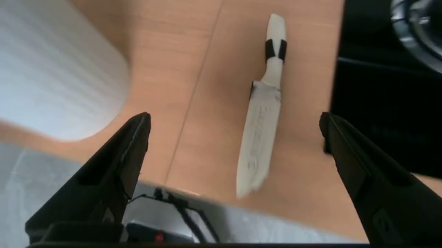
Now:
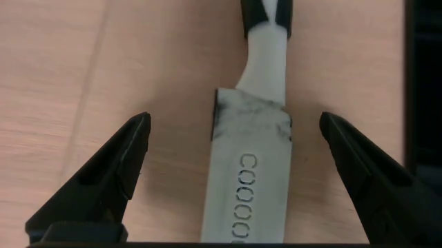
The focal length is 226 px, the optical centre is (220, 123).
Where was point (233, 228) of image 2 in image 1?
[258, 135]
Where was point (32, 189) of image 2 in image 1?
[171, 120]
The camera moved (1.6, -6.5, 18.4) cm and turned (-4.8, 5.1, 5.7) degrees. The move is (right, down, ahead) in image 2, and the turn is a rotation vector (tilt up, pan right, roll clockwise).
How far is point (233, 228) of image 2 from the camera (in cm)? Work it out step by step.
Same point in image 1: (258, 135)
Lens distortion: small
Without the rotation = (258, 135) rotated by (4.8, -5.1, -5.7) degrees = (238, 113)
Disparity in y = 113 - 228 = -115 px
Pixels from centre = 113 - 123 = -10 px
Depth = (focal length × move down - pixels from centre × move ahead) / disparity = (226 × (-6.5) - (-10) × 18.4) / (-115) = (-1469 - (-184)) / (-115) = -1285 / (-115) = 11.2 cm
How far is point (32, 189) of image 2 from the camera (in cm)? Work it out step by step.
Same point in image 1: (171, 120)
Lens distortion: small
Without the rotation = (171, 120) rotated by (4.8, -5.1, -5.7) degrees = (148, 107)
Disparity in x = 148 - 32 = 116 px
Pixels from centre = 148 - 220 = -72 px
Depth = (focal length × move right - pixels from centre × move ahead) / disparity = (226 × 1.6 - (-72) × 18.4) / 116 = (361.6 - (-1324.8)) / 116 = 1686.4 / 116 = 14.5 cm
